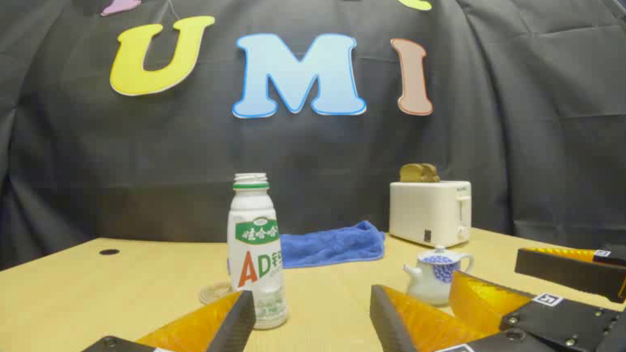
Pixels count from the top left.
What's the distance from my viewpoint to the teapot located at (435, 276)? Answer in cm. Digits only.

25.5

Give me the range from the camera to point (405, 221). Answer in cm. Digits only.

59.1

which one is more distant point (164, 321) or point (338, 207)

point (338, 207)

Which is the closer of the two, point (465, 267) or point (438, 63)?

point (465, 267)

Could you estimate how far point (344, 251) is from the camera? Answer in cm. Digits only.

50.4

